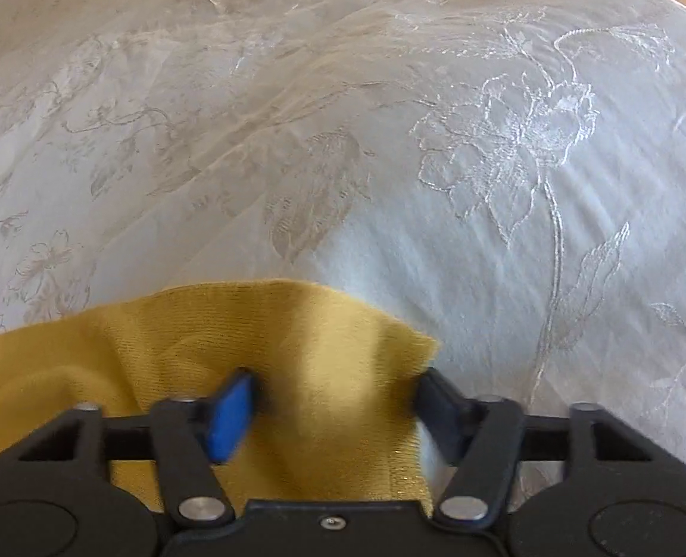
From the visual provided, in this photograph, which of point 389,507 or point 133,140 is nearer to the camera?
point 389,507

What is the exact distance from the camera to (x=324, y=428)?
0.118m

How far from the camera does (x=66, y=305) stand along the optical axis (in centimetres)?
25.8

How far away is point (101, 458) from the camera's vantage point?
0.222ft

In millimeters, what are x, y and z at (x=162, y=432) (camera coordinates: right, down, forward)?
(-35, 30, 78)

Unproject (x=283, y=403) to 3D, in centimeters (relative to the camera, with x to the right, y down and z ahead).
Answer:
(-1.7, 3.5, 12.2)

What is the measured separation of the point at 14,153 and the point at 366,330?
0.465 meters

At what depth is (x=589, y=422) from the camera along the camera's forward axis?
0.078 meters

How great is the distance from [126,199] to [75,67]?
0.304 m

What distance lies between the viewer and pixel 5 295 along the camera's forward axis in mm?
277

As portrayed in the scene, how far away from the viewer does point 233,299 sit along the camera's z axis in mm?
134

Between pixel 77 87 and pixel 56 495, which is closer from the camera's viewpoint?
pixel 56 495

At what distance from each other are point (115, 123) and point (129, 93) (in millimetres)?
44

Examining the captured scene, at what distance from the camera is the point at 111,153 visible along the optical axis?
324 mm

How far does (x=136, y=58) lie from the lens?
0.402m

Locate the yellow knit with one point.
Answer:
[306, 338]

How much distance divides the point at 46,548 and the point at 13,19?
3.175 feet

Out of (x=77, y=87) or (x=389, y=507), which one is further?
(x=77, y=87)
